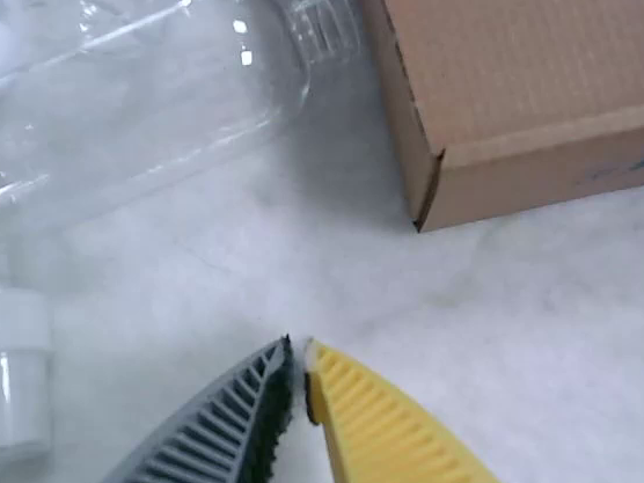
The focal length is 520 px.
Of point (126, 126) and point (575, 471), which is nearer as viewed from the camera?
point (575, 471)

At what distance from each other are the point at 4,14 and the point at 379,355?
0.156 metres

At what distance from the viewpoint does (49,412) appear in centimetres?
14.0

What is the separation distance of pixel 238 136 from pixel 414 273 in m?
0.063

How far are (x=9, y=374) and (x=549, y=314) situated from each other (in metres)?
0.145

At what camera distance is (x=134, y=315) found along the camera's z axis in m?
0.143

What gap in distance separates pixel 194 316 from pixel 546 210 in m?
0.099

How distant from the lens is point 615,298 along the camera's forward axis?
0.442 ft

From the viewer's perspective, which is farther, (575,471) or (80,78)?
(80,78)

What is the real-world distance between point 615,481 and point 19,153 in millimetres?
184

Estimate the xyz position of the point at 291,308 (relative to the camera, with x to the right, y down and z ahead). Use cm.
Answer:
(-0.8, 1.8, 14.0)

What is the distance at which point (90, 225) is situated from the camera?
149 millimetres

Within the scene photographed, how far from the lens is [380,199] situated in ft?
0.472

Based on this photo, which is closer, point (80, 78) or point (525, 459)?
point (525, 459)

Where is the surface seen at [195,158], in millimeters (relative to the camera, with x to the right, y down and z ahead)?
(-36, -24, 151)

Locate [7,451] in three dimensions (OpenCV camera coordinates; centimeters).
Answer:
(-8.1, 5.4, 13.3)

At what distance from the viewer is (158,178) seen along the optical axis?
151 millimetres

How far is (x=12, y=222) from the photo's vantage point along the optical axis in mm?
152

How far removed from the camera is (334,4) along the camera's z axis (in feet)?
0.515

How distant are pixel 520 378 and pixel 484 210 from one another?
4.4 cm

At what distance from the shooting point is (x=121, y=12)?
0.163 m
